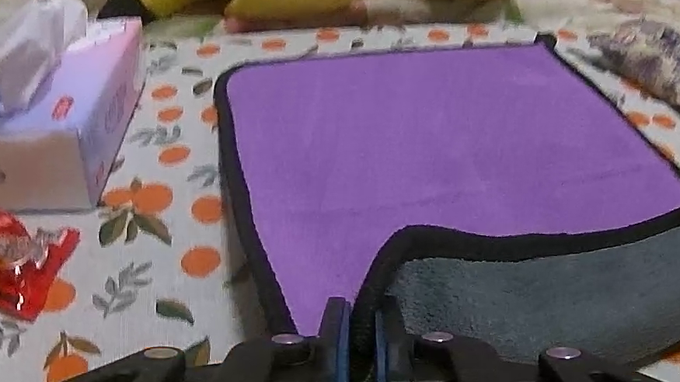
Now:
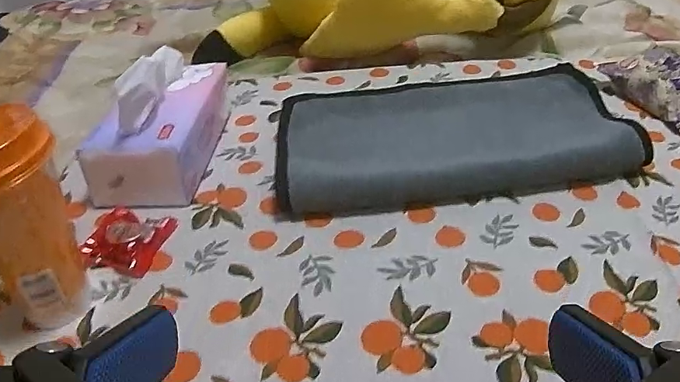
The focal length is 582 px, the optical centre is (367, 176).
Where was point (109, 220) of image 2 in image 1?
out of view
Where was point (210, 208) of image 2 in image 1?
[124, 214]
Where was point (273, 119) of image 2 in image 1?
[199, 91]
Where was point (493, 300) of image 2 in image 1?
hidden
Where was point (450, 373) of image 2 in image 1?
out of view
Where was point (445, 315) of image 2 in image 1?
hidden
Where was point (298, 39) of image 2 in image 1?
out of view
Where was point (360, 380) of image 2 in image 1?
out of view
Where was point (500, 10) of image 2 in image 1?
out of view
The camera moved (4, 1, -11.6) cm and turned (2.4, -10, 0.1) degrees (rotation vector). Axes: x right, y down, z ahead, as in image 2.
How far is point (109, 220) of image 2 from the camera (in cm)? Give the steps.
In image 1: out of view, so can't triangulate
Depth: about 41.2 cm
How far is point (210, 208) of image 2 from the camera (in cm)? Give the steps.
In image 1: (124, 214)
Lens distortion: too large to triangulate
Depth: about 43.8 cm
